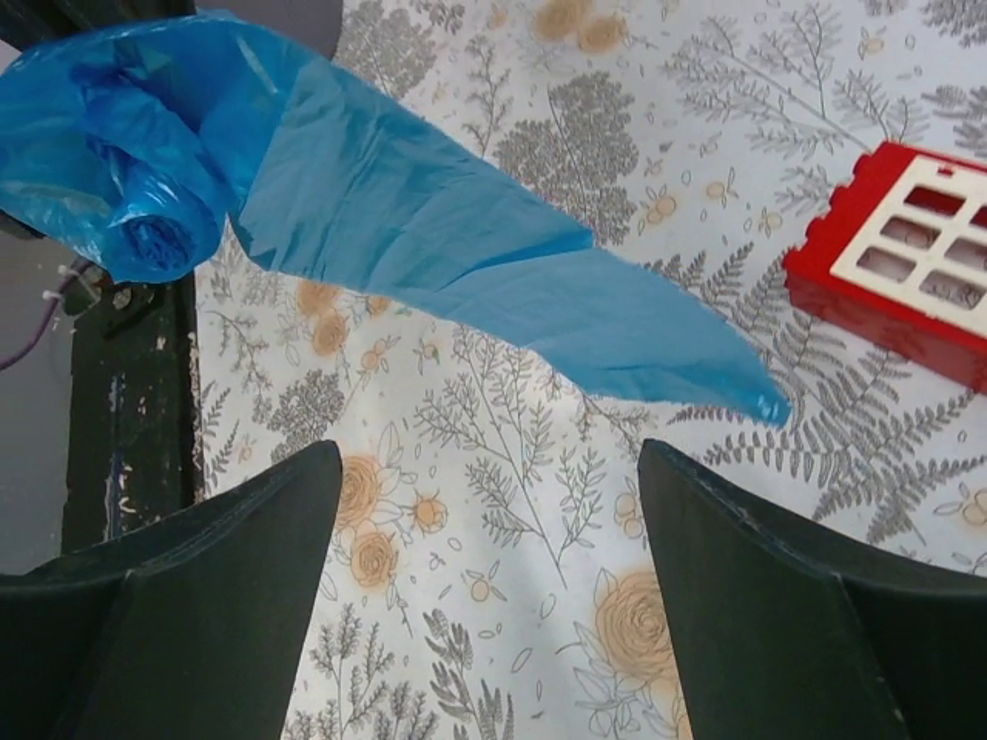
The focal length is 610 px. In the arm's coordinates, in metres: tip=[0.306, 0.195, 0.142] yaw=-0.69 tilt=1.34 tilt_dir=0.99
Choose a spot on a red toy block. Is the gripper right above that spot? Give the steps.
Red toy block: pixel (889, 265)
Going straight down, the gripper lands at: (626, 540)
Offset right in the picture ≈ 0.113 m
Offset up in the picture ≈ 0.080 m
Picture right, in the arm's axes = (cos(yaw), sin(yaw)) = (cos(-0.69), sin(-0.69)) = (0.771, -0.637)
Picture up, in the arm's axes = (-sin(yaw), cos(yaw)) = (0.637, 0.771)
Move = offset right · picture right + offset up · picture up = 0.113 · (0.771, -0.637) + 0.080 · (0.637, 0.771) = (0.138, -0.010) m
Goal = tip + move = (0.306, 0.195) + (0.138, -0.010) = (0.444, 0.185) m
Length of the move = √(0.138² + (-0.010)²) = 0.138 m
Lined up (within 0.02 m)? 0.138 ≥ 0.02, so no
